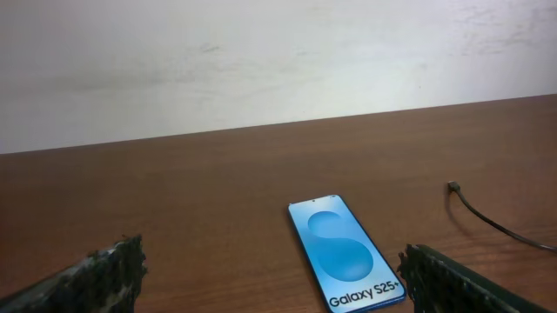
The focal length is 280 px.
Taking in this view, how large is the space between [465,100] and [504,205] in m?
0.397

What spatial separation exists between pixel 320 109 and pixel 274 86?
0.117 meters

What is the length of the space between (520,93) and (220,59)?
71.3cm

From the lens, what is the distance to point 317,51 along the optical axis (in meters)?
0.569

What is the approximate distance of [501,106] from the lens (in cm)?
63.9

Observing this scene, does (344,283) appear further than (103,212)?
No

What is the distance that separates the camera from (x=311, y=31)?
0.549m

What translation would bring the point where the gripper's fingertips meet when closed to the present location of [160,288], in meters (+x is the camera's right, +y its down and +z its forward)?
(-0.120, 0.100, 0.191)

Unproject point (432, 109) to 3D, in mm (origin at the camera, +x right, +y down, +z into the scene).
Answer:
(357, -112, 656)

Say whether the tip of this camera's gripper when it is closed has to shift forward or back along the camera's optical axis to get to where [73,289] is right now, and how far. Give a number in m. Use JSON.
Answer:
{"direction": "back", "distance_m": 0.032}

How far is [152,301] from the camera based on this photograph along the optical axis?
0.900 feet

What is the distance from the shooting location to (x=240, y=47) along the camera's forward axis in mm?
546

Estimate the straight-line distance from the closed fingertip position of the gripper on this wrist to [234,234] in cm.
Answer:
26.4

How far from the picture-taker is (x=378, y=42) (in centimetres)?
57.5

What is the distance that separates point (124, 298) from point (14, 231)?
0.430 meters

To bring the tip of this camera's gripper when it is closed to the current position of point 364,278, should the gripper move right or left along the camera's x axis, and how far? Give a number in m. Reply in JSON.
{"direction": "right", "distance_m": 0.085}

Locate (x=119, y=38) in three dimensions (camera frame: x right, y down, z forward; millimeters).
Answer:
(-292, -217, 512)

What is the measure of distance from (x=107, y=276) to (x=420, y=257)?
9.3cm

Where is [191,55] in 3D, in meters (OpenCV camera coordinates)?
(-0.169, -0.196, 0.541)

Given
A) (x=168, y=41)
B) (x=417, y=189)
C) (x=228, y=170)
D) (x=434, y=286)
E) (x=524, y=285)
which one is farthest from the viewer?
(x=168, y=41)

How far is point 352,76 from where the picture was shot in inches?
23.70

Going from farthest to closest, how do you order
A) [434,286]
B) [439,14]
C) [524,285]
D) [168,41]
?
[439,14] → [168,41] → [524,285] → [434,286]

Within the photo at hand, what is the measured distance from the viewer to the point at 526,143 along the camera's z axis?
488 mm

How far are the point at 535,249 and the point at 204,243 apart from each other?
1.191 ft

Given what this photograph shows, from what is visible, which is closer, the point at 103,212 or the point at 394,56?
the point at 103,212

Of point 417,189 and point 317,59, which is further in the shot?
point 317,59

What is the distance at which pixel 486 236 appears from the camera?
1.034ft
